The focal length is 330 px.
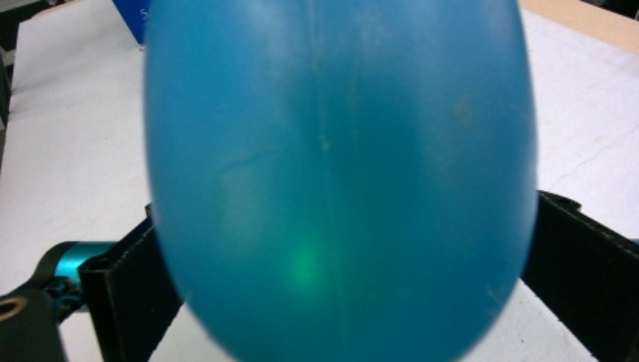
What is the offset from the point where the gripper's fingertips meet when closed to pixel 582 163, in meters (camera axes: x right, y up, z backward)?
(0.163, 0.018, -0.100)

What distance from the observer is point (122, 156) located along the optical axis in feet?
0.89

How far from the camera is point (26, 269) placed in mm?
215

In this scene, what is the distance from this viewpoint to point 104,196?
0.25 m

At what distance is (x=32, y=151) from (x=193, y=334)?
0.811 ft

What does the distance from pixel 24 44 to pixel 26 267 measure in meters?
0.38

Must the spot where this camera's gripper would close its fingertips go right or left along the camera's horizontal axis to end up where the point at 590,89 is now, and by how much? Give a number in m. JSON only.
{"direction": "right", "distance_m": 0.200}

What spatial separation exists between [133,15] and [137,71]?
60 mm

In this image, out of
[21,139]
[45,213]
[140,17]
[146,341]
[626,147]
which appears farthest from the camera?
[140,17]

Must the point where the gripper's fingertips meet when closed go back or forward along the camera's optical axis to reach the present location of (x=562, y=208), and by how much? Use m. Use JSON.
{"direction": "back", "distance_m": 0.034}

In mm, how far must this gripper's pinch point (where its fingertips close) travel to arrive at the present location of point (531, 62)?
263

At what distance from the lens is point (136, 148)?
0.28 metres

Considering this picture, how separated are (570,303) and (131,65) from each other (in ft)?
1.38

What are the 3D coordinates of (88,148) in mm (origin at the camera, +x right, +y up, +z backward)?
(-202, 28, -284)

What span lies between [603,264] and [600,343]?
17 mm

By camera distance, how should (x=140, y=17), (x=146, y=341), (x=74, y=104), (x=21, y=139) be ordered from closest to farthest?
(x=146, y=341) → (x=21, y=139) → (x=74, y=104) → (x=140, y=17)

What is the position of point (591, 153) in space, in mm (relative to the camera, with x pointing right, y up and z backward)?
(181, 18, -216)

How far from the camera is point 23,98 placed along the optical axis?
34.9 centimetres

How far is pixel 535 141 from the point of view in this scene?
20.8 centimetres

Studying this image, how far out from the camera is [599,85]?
252 millimetres

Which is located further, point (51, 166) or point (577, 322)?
point (51, 166)

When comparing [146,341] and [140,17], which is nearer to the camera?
[146,341]

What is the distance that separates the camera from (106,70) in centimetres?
36.5

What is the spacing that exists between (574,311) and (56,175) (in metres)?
0.34

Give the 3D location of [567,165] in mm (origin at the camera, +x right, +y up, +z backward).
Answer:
(163, 10, -213)

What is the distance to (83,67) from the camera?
375 mm

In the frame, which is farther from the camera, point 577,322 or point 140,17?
point 140,17
